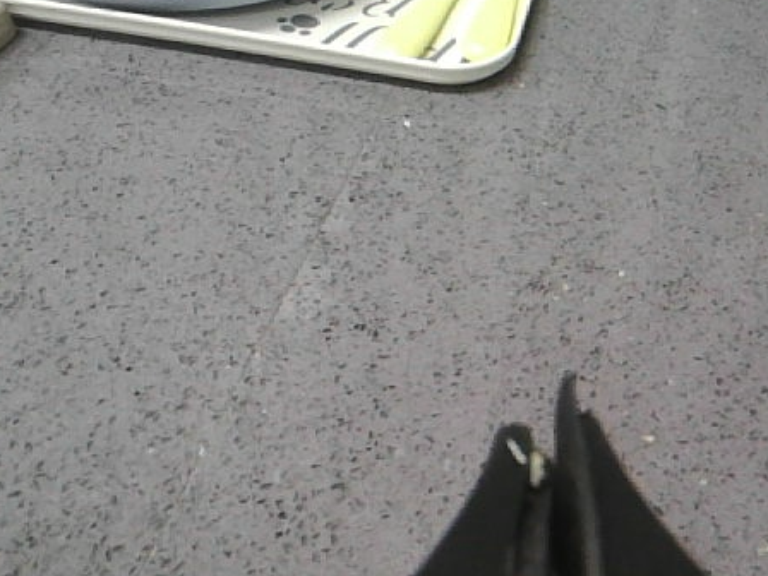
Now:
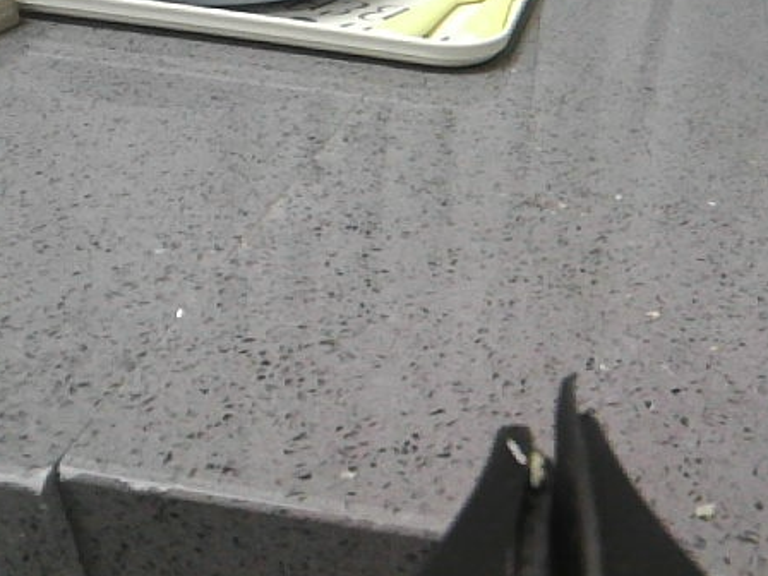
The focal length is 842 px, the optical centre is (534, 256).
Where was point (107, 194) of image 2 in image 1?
[122, 290]
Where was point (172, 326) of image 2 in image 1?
[194, 470]
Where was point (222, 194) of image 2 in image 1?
[233, 285]
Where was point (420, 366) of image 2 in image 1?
[425, 514]
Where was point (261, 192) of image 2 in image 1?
[271, 281]
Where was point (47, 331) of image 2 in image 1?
[79, 480]
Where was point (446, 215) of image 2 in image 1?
[452, 305]
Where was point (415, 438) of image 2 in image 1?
out of view
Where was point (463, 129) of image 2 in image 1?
[469, 177]
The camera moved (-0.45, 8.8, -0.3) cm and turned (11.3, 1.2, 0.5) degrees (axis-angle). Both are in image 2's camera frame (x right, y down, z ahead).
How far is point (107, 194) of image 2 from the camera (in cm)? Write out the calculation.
In image 1: (122, 290)
Lens distortion: small
Without the rotation = (122, 290) rotated by (-11.3, -1.2, -0.5) degrees = (89, 465)
Parallax in y = 465 - 194 = 271 px
Pixels from centre = 465 - 256 = 209 px
Depth = (focal length · move down - pixels from centre · move ahead) / parallax = (842 · 8.8 - 209 · (-0.3)) / 271 = (7409.6 - (-62.7)) / 271 = 7472.3 / 271 = 27.6 cm
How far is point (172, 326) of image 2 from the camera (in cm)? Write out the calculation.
In image 1: (194, 470)
Lens distortion: small
Without the rotation = (194, 470) rotated by (-11.3, -1.2, -0.5) degrees = (150, 665)
Parallax in y = 665 - 326 = 339 px
Pixels from centre = 665 - 256 = 409 px
Depth = (focal length · move down - pixels from centre · move ahead) / parallax = (842 · 8.8 - 409 · (-0.3)) / 339 = (7409.6 - (-122.7)) / 339 = 7532.3 / 339 = 22.2 cm
